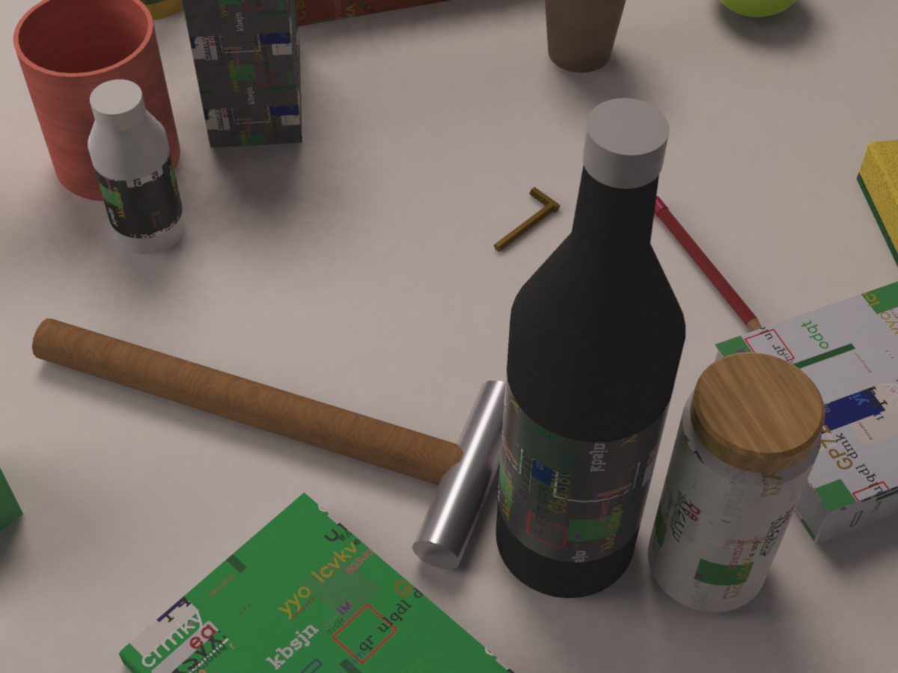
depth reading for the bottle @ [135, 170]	77.6 cm.
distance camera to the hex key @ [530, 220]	84.6 cm.
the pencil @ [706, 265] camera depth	81.9 cm.
